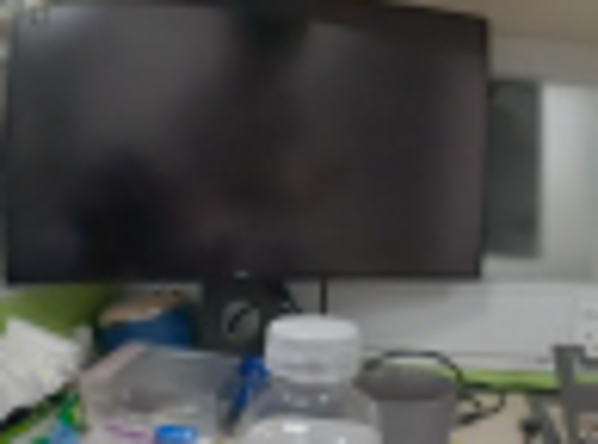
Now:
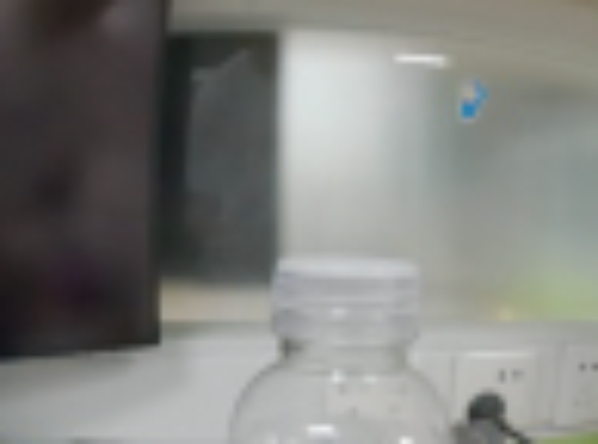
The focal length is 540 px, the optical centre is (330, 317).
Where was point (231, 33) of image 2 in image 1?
[509, 80]
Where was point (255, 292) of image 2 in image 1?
[527, 258]
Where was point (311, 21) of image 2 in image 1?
[560, 78]
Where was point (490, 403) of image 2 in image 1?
out of view
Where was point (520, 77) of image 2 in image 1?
out of view
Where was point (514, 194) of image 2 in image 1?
out of view
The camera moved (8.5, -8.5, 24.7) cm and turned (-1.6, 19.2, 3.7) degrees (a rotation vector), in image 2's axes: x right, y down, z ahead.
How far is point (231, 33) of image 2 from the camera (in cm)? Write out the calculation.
In image 1: (509, 80)
Lens distortion: too large to triangulate
Depth by eye ~ 40.7 cm
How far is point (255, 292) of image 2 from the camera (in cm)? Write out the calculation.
In image 1: (527, 258)
Lens distortion: too large to triangulate
Depth by eye ~ 46.6 cm
